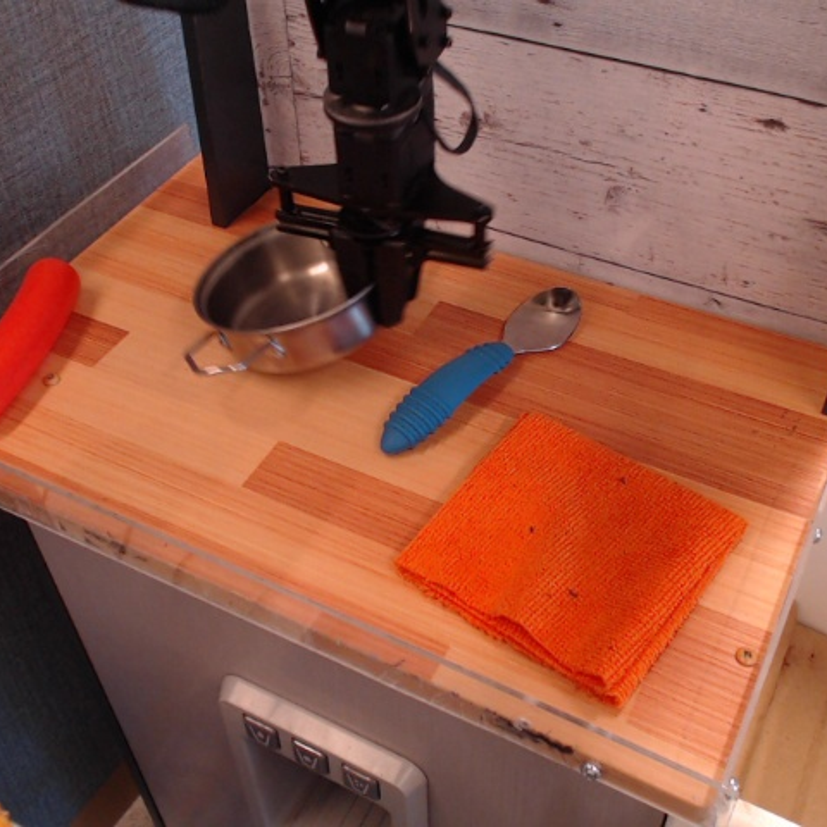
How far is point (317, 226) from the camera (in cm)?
47.5
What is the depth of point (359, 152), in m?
0.43
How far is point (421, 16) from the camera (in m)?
0.39
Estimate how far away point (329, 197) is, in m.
0.45
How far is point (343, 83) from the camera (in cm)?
40.9
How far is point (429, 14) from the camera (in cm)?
39.7
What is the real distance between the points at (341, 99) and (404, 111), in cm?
2.5
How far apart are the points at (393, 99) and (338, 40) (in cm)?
3.0
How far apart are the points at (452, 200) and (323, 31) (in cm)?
8.7
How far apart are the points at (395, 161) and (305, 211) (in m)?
0.07
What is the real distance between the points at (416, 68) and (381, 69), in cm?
1.4
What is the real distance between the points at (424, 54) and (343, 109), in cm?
3.9
